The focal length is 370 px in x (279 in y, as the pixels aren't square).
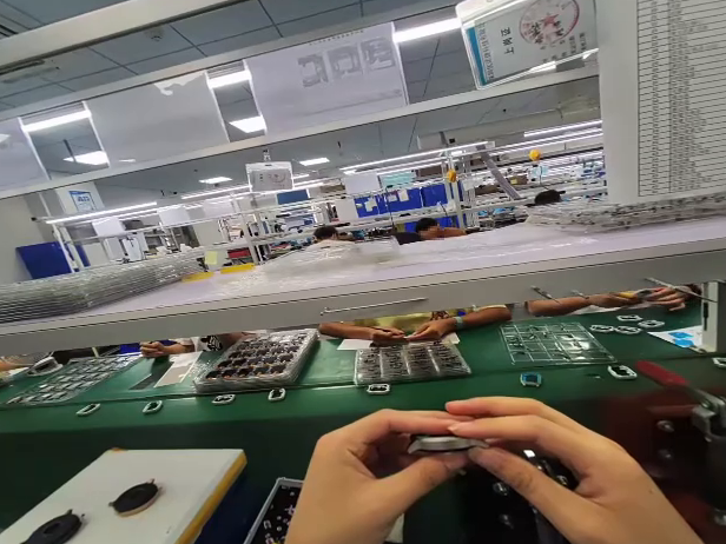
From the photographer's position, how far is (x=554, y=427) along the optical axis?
0.213m

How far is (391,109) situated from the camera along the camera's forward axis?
76.9 centimetres

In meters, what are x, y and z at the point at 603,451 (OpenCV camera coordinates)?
(0.128, 0.128, 0.204)

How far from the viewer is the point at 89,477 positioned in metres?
0.441

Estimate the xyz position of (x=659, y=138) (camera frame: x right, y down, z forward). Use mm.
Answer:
(227, -137, 303)

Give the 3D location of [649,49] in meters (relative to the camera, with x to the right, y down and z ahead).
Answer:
(0.205, -0.213, 0.284)

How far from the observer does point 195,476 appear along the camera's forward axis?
42.7cm

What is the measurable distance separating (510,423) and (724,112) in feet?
1.116

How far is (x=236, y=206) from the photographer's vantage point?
355.5 cm

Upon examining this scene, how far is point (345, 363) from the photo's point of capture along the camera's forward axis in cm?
105.9

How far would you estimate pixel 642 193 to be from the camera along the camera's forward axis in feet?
1.064

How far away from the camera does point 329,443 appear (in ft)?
0.757

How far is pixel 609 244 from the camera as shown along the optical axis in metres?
0.419
